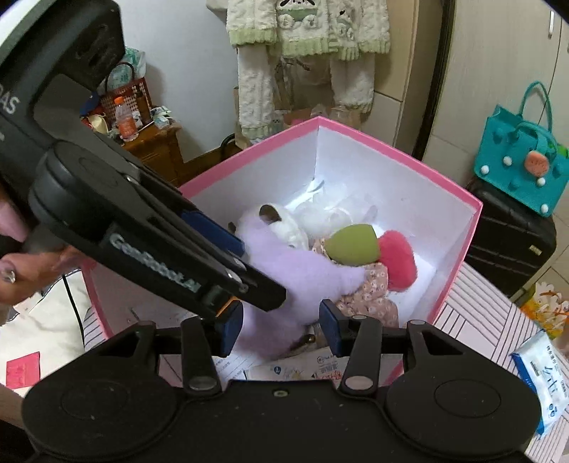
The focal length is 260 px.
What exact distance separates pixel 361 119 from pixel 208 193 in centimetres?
110.4

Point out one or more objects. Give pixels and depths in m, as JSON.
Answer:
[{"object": "plush", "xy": [302, 274], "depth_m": 0.190}]

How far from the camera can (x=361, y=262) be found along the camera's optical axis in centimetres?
23.4

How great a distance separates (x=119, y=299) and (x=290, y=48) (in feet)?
2.528

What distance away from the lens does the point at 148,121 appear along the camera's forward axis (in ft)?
2.784

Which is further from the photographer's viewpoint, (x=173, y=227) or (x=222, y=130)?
(x=222, y=130)

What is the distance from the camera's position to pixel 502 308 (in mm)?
237

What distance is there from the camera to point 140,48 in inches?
31.06

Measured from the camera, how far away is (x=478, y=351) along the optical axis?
0.212 metres

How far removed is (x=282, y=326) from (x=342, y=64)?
1015 mm

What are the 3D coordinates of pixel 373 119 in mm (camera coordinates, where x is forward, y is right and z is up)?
(1035, 422, 574)

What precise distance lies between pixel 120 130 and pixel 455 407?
105.6 centimetres

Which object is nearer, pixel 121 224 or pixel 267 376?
pixel 121 224

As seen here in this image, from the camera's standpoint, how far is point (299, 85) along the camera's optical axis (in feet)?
3.722

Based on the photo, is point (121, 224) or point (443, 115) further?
point (443, 115)

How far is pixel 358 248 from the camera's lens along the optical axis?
23.4 cm

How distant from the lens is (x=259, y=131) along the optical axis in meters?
0.839

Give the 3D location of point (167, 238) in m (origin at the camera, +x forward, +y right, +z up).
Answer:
(0.077, -0.035, 0.003)
